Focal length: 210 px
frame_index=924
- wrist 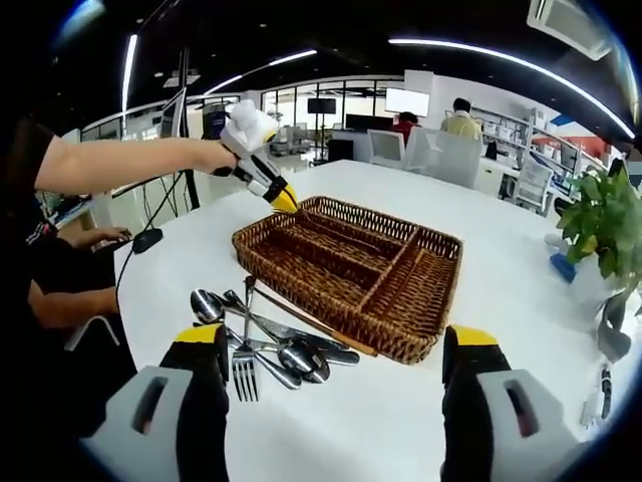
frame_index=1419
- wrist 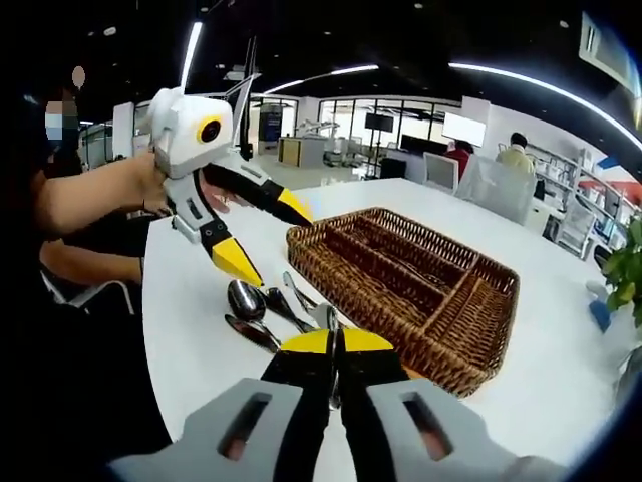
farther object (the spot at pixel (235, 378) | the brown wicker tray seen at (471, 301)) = The brown wicker tray seen at (471, 301)
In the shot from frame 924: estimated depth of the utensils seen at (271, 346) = 22 cm
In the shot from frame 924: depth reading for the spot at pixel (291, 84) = 481 cm
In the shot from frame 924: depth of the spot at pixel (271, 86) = 490 cm
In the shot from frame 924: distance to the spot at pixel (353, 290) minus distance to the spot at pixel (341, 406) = 14 cm
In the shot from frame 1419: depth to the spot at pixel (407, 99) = 452 cm
